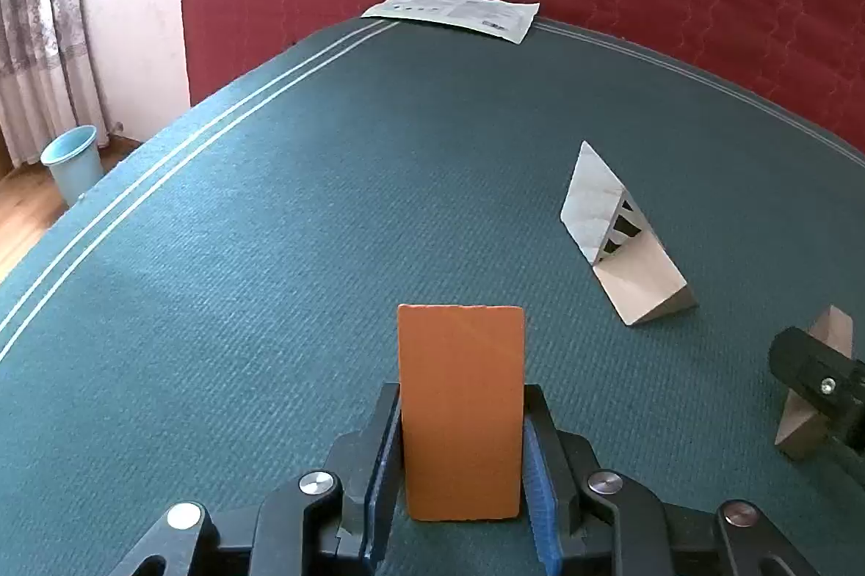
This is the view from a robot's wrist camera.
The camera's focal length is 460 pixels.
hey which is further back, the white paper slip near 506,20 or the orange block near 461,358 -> The white paper slip.
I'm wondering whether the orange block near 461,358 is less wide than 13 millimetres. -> No.
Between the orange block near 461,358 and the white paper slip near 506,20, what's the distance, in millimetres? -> 358 millimetres.
